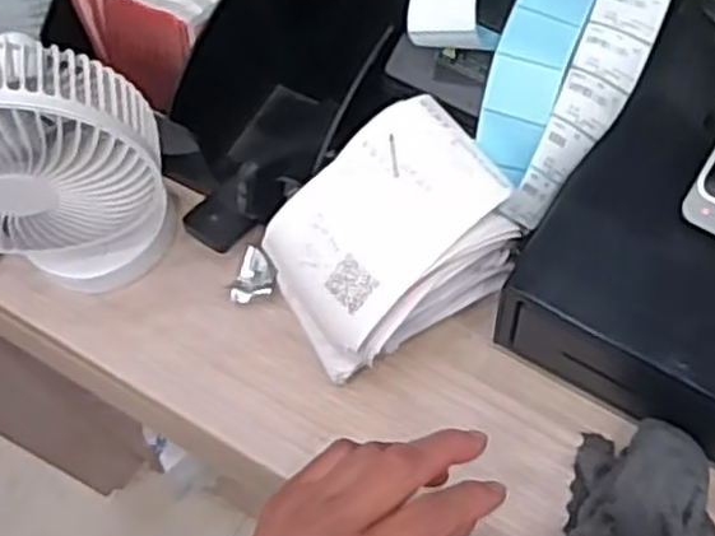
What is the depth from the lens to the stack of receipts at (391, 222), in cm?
53.1
